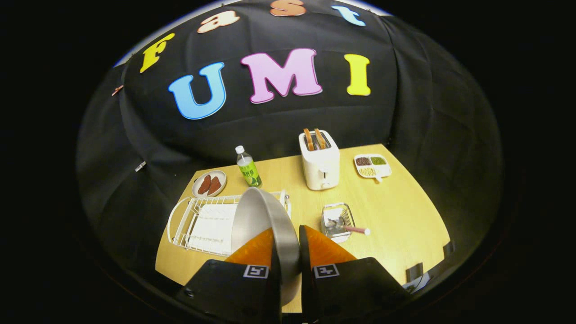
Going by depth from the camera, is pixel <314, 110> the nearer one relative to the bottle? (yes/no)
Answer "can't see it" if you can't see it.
No
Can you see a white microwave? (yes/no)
No
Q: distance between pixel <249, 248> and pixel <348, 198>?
46 cm
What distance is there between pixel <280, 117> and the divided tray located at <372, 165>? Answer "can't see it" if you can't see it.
50 cm
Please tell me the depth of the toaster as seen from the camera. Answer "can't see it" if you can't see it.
45 cm
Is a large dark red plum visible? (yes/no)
No
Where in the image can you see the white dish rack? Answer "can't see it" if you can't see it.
<198, 224>
